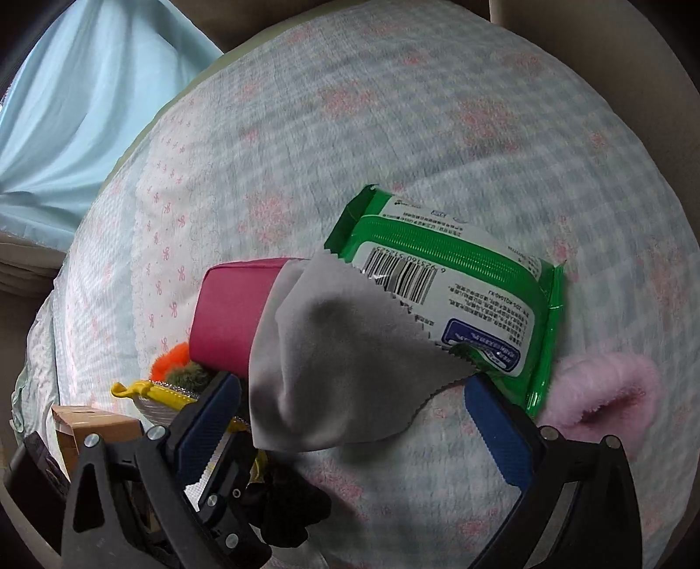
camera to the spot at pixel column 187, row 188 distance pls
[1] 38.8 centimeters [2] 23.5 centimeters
2
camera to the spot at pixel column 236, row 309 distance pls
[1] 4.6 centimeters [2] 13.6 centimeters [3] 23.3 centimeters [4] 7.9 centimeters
2
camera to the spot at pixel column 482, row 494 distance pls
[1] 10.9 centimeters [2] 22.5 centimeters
1
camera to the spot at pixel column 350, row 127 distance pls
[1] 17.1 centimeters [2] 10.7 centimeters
1
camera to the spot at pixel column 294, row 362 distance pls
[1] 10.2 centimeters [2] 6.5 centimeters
1
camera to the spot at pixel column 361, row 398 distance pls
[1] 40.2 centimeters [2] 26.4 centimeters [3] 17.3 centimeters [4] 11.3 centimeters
4
